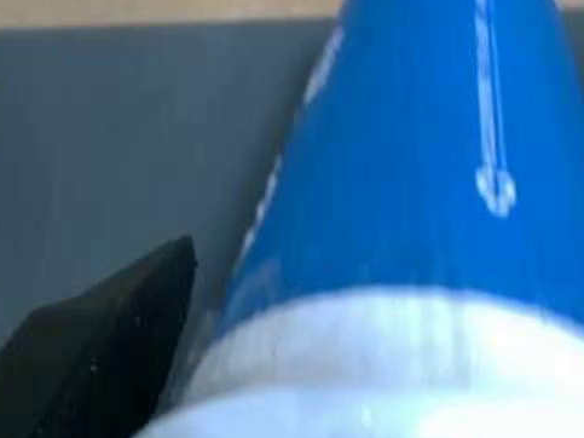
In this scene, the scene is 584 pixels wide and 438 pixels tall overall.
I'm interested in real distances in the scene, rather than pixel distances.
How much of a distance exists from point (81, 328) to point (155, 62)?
108mm

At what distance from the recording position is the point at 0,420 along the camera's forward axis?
81 mm

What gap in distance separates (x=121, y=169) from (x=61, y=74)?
0.03 metres

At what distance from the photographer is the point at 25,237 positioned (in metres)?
0.17

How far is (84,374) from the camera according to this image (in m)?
0.09

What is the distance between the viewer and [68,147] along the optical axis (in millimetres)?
178

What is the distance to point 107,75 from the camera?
0.618ft

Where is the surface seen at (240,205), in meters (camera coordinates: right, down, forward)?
(-0.014, -0.003, 0.169)

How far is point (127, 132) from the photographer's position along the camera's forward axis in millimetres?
180

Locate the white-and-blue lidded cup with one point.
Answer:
[443,195]

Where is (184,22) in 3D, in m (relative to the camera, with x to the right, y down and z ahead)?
(-0.033, -0.047, 0.197)

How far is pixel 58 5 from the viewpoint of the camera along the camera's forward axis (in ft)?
0.66

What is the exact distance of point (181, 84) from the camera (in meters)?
0.19
